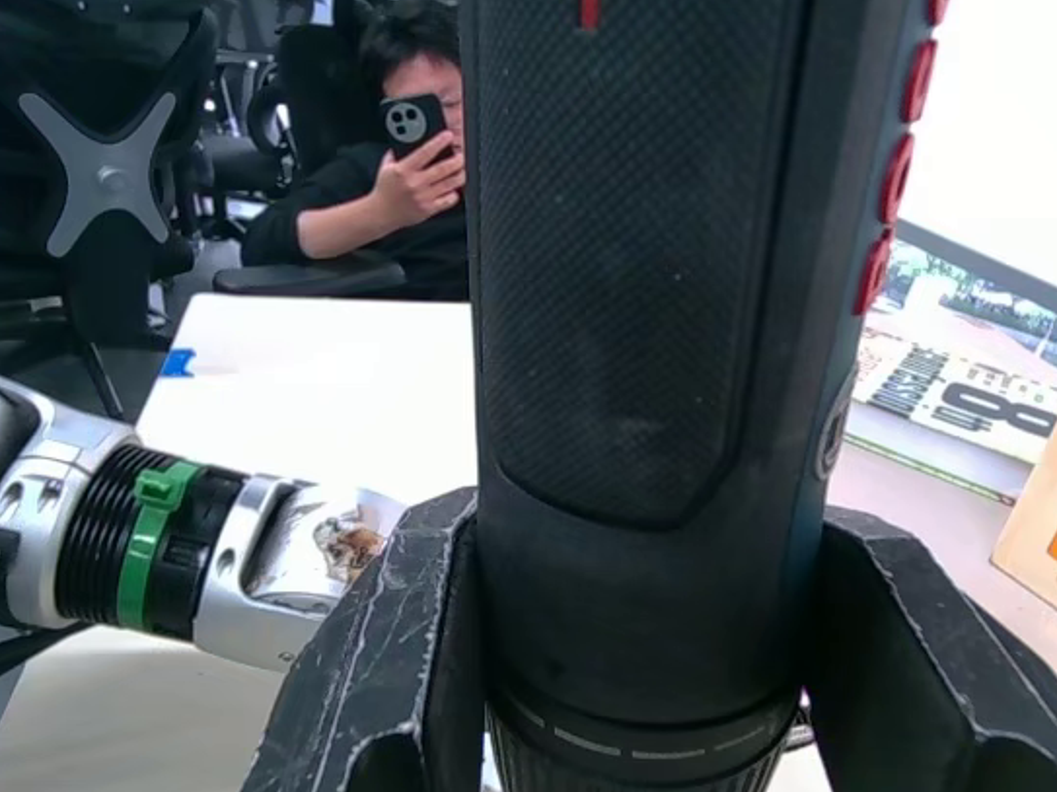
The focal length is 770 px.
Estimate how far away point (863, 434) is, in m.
0.545
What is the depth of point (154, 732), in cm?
27.3
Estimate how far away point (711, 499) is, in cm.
6.4
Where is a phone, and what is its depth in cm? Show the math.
Location: (415, 119)
Edge pixels: (386, 131), (443, 116)
Size in pixels = √((443 − 386)² + (131 − 116)²) = 59 px
True size ≈ 6.8 cm
Depth = focal length × true size ÷ size in pixels = 770 × 6.8 ÷ 59 = 88.7 cm
